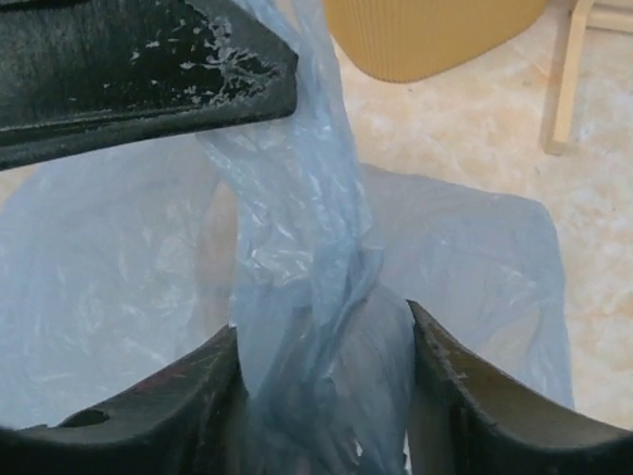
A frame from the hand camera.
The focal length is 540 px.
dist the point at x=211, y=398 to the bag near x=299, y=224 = 3.6 cm
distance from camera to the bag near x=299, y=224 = 10.6 cm
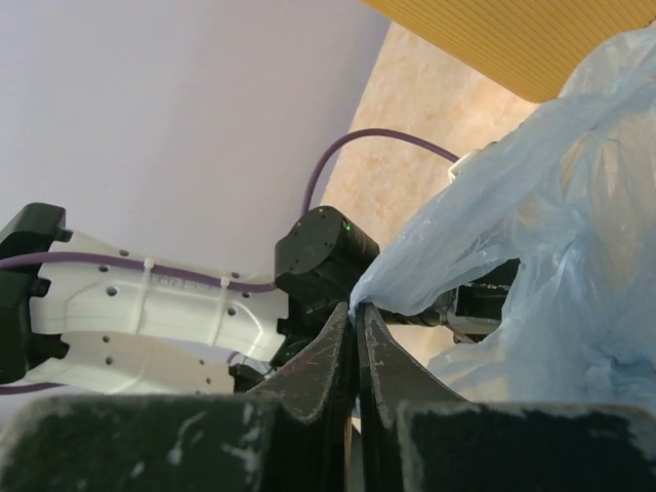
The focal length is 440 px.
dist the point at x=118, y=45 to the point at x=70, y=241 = 48.5 cm
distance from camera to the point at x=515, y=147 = 18.5 cm
